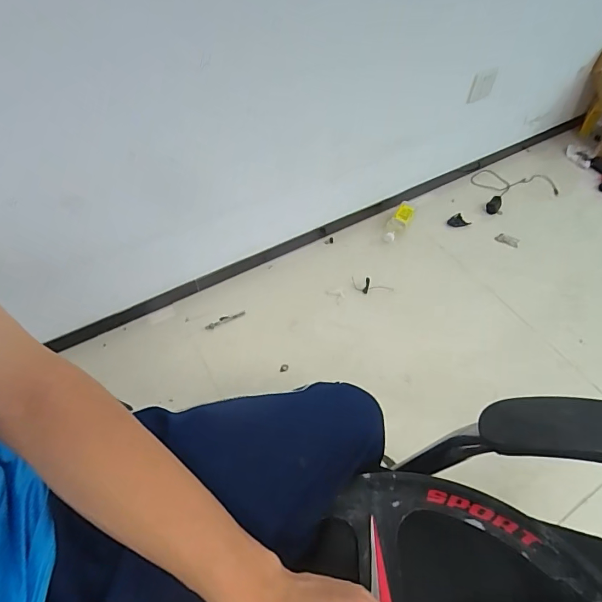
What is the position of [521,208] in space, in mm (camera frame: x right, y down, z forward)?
(741, -312, 1399)

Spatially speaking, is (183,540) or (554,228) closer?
(183,540)

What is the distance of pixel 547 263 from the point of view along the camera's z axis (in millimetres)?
1270

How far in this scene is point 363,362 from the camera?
3.420ft

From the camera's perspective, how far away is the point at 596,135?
1.704 m

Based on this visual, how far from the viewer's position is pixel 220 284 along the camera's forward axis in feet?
3.862

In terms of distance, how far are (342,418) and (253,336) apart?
0.649 meters

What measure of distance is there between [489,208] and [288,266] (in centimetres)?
71.6

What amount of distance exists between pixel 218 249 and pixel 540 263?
0.965 meters

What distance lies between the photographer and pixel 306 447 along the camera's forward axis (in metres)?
0.443

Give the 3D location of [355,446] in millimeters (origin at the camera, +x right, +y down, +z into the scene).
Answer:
(58, 157, 449)

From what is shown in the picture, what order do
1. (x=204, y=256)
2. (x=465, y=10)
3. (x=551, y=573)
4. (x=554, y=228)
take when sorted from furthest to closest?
(x=554, y=228) > (x=204, y=256) > (x=465, y=10) > (x=551, y=573)

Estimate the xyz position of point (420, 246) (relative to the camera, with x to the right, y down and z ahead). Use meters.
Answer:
(0.366, -0.165, 1.275)

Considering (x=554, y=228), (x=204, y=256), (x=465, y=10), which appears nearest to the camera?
(x=465, y=10)

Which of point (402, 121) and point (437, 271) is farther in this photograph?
point (437, 271)

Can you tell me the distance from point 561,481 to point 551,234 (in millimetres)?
795

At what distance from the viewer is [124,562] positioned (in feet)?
1.190

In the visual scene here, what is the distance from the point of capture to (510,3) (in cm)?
88.3

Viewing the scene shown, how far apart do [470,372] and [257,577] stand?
0.774 m

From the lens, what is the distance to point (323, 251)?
127.6 centimetres

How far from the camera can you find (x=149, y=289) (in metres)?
1.039

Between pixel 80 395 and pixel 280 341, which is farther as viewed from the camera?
pixel 280 341

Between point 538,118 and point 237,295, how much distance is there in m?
1.243
